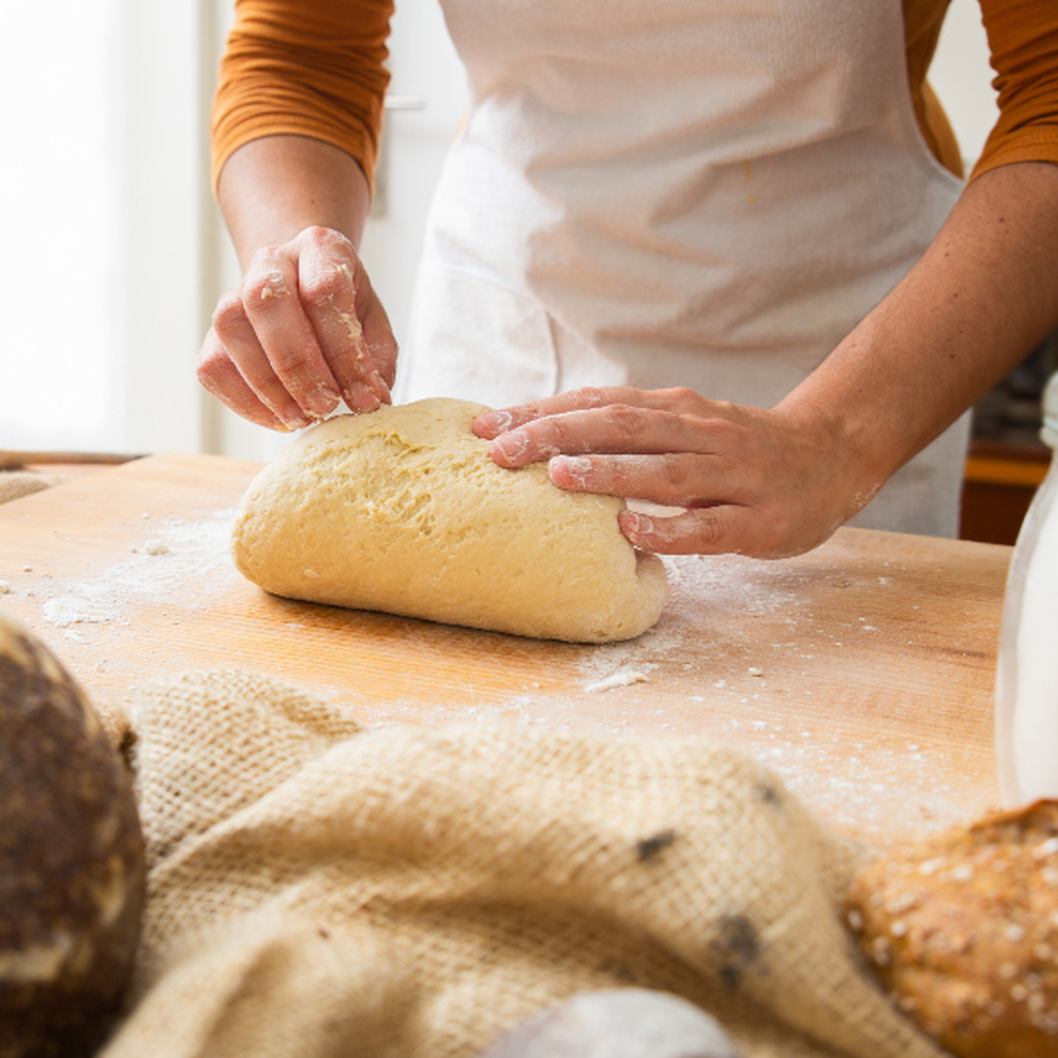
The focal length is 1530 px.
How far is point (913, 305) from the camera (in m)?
0.743
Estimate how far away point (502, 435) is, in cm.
71.4
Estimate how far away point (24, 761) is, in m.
0.395
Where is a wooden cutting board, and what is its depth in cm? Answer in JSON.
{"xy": [711, 661], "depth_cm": 67.0}
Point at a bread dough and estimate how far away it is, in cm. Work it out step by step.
Pixel: (441, 530)
Endpoints: (251, 487), (666, 584)
Size in the image = sqrt((666 - 251)**2 + (584 - 487)**2) = 426 px
True size ~ 19.5 cm
Distance from the camera = focal length * true size / size in the image = 1530 * 19.5 / 426 = 70.0 cm
